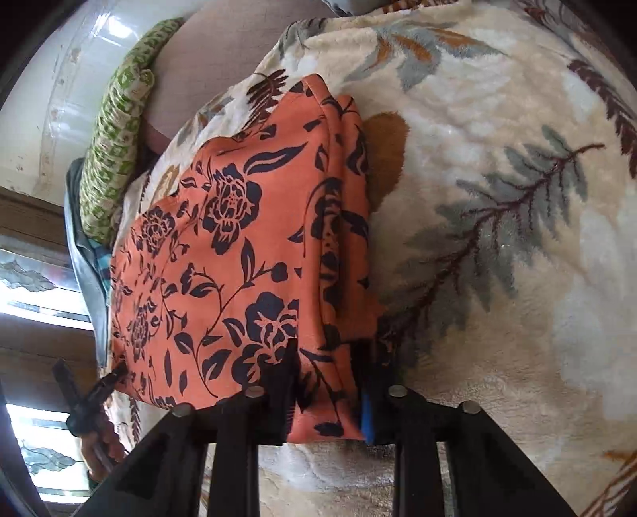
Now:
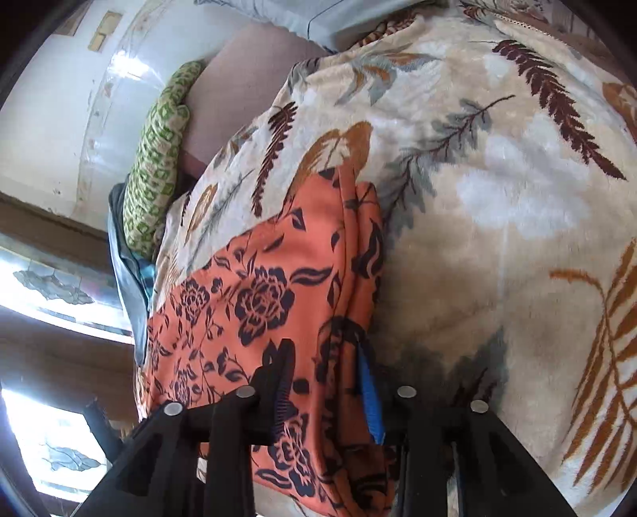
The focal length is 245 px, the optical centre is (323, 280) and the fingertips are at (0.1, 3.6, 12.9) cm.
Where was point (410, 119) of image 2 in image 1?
[472, 133]
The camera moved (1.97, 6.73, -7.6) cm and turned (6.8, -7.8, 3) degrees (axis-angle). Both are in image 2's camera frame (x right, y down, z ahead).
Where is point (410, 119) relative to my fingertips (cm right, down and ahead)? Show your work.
In image 1: (472, 133)
Lens distortion: too large to triangulate
Depth by eye: about 18.3 cm
Right of the camera: about 8.2 cm
Down from the camera: about -15.1 cm
From the fingertips = (right, down, depth) - fingertips = (8.2, -15.1, 18.3) - (0.1, 3.6, 12.9) = (8.1, -18.7, 5.4) cm
Between the fingers? no
